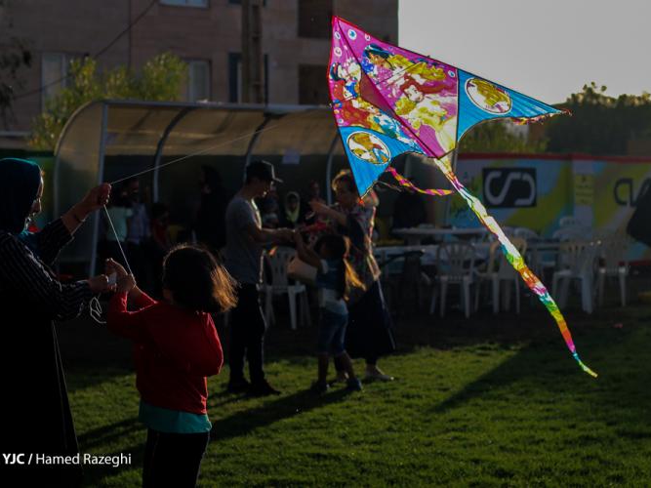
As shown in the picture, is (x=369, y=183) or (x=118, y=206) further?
(x=118, y=206)

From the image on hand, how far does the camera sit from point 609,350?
1208 cm

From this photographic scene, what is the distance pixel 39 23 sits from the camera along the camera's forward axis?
33.0 meters

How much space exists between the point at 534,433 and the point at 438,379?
2.55m

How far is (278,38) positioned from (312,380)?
27.2 metres

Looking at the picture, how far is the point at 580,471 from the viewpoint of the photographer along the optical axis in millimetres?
6893

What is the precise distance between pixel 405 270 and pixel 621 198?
9.19m

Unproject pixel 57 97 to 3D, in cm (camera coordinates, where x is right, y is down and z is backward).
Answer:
(-687, -376, -3023)

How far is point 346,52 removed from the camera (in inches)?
243

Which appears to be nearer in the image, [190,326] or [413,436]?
[190,326]

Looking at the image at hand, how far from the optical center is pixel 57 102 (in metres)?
30.0

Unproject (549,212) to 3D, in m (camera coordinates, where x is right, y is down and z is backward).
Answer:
(4.23, -0.60, -22.30)

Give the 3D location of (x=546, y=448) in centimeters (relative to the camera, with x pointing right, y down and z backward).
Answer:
(139, 129, -749)

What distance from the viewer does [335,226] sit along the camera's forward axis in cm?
997

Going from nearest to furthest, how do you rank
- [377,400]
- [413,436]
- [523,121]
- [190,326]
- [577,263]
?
[190,326]
[523,121]
[413,436]
[377,400]
[577,263]

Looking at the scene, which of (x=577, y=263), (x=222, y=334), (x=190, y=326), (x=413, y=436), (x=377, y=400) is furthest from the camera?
(x=577, y=263)

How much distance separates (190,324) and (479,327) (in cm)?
1009

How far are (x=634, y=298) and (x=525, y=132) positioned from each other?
34.9 meters

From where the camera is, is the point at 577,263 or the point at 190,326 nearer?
the point at 190,326

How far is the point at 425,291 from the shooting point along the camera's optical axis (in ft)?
65.0

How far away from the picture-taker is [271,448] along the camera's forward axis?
758cm

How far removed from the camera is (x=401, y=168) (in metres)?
19.9

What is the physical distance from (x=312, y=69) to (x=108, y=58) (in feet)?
23.0
